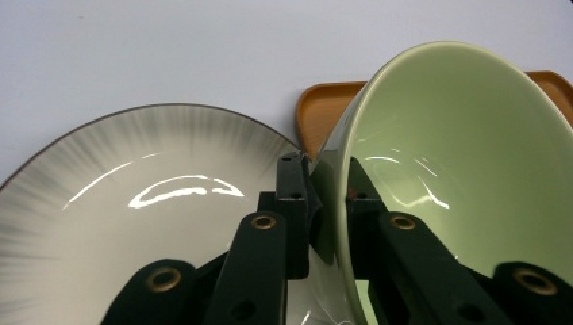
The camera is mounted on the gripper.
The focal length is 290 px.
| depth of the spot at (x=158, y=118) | 6.6 inches |
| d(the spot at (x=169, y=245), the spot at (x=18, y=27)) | 6.6 inches |
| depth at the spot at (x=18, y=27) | 7.3 inches |
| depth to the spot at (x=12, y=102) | 6.6 inches |
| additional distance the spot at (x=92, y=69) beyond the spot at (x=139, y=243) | 1.2 inches |
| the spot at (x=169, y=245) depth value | 6.5 inches |
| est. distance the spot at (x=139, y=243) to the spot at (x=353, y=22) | 10.7 inches |
